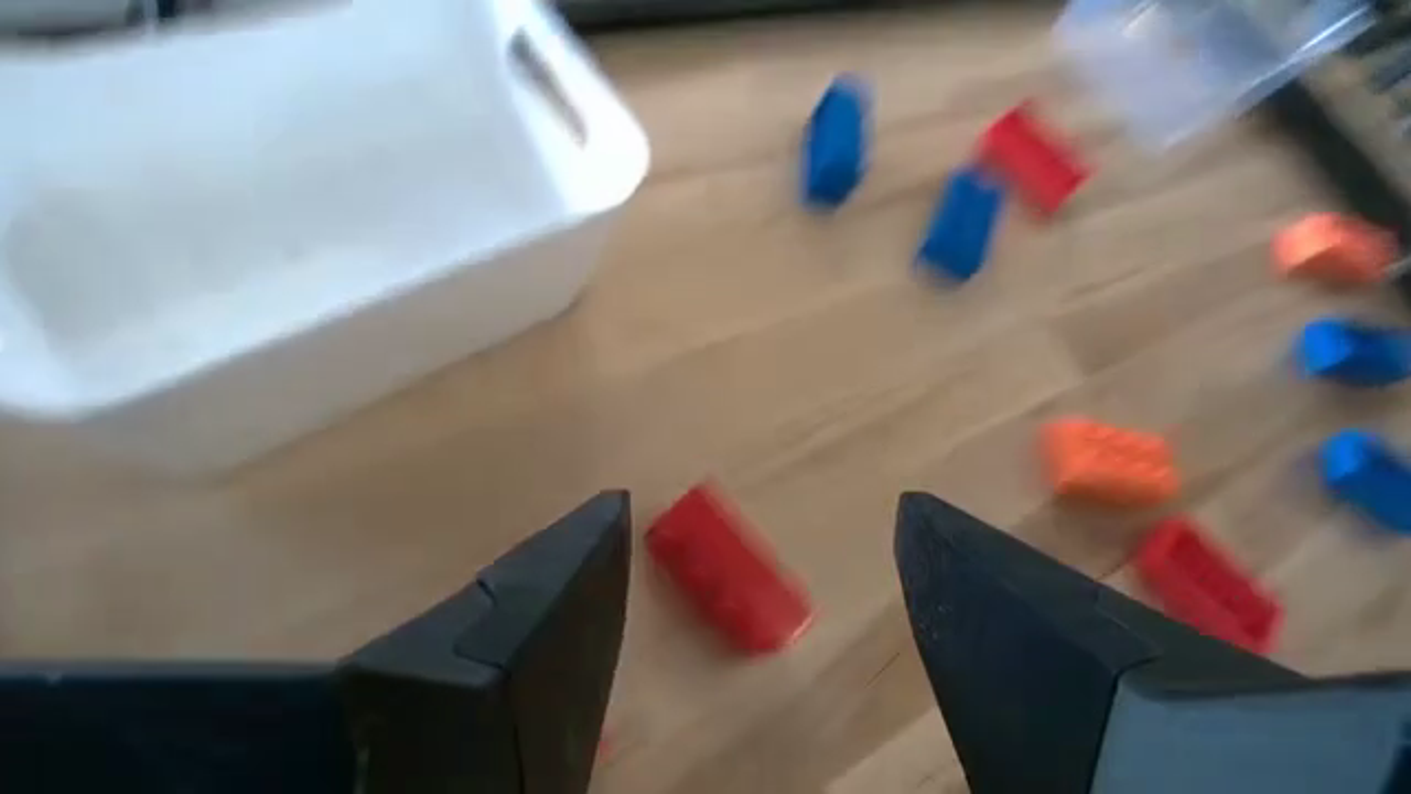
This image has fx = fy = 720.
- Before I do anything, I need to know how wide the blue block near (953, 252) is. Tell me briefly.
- The width of the blue block near (953, 252) is 33 millimetres.
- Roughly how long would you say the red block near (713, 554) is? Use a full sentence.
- Taking its longest dimension, the red block near (713, 554) measures about 62 millimetres.
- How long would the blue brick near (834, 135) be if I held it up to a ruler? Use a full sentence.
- Based on the photo, the length of the blue brick near (834, 135) is estimated at 70 millimetres.
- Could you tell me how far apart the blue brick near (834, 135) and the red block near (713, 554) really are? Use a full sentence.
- The blue brick near (834, 135) and the red block near (713, 554) are 228 millimetres apart.
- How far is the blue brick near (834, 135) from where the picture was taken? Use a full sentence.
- Along the camera's viewing axis, the blue brick near (834, 135) is 363 millimetres out.
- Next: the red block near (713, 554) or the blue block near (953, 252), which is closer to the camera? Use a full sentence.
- In the depth comparison of the red block near (713, 554) and the blue block near (953, 252), the closer one is the red block.
